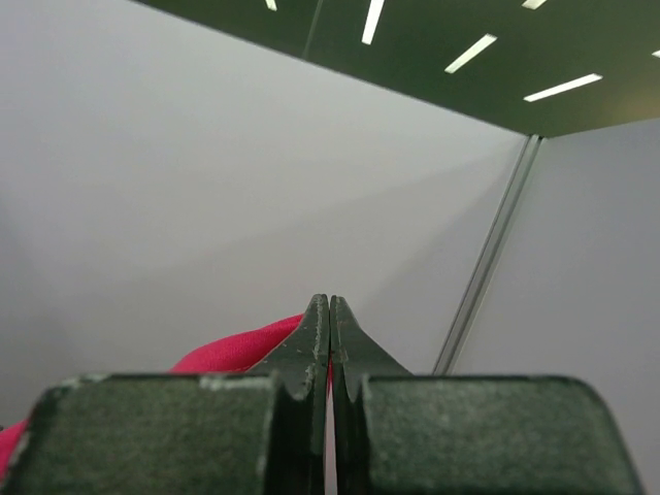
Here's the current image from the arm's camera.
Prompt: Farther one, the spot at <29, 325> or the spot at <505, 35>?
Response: the spot at <505, 35>

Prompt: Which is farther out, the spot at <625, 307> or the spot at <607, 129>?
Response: the spot at <607, 129>

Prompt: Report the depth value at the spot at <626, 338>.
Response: around 493 mm

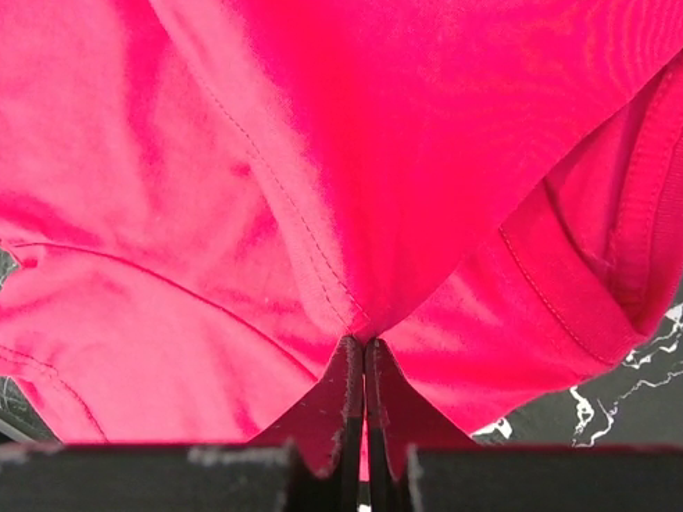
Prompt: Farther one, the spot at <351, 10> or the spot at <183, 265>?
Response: the spot at <183, 265>

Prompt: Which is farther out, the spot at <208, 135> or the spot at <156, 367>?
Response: the spot at <156, 367>

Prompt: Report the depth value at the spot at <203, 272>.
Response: around 236 mm

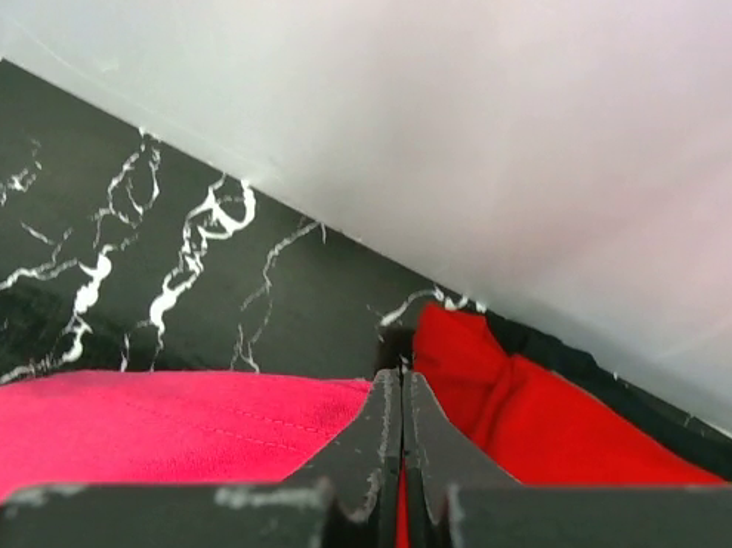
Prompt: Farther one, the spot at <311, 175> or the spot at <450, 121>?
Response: the spot at <311, 175>

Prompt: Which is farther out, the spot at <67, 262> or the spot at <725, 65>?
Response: the spot at <67, 262>

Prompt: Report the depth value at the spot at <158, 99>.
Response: around 280 mm

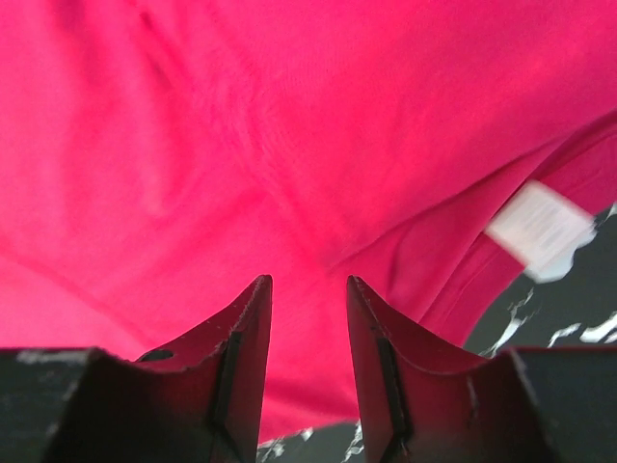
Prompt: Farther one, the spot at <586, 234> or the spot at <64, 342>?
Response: the spot at <64, 342>

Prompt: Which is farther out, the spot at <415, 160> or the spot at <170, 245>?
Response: the spot at <170, 245>

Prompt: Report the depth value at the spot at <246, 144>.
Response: around 157 mm

